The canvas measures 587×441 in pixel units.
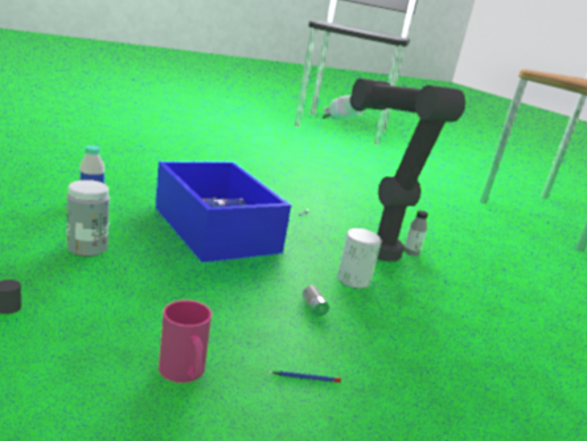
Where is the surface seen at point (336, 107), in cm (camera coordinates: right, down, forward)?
(11.5, -29.9, 144.1)

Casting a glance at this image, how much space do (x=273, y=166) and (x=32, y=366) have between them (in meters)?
1.21

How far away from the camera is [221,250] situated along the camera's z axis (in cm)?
114.1

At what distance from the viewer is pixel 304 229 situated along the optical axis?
138.5 centimetres

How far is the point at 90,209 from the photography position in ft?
3.38

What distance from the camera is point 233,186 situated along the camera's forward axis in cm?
140.3

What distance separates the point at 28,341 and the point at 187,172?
2.074 feet

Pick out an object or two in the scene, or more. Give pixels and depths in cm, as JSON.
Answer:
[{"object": "jar", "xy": [87, 217], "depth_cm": 103.4}, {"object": "can", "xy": [358, 258], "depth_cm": 110.3}, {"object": "mug", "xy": [184, 341], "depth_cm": 74.8}, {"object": "cylinder", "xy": [7, 297], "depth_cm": 84.8}]

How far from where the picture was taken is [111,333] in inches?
33.78

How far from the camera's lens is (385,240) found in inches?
50.63

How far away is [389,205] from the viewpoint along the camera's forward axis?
1244 millimetres

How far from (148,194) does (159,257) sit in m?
0.36

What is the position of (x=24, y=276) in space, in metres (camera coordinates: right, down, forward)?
(-0.479, 0.099, 0.970)

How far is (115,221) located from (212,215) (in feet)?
0.93

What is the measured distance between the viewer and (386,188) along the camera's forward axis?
1.25m

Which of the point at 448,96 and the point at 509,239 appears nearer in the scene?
the point at 448,96

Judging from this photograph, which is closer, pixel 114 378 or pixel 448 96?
pixel 114 378
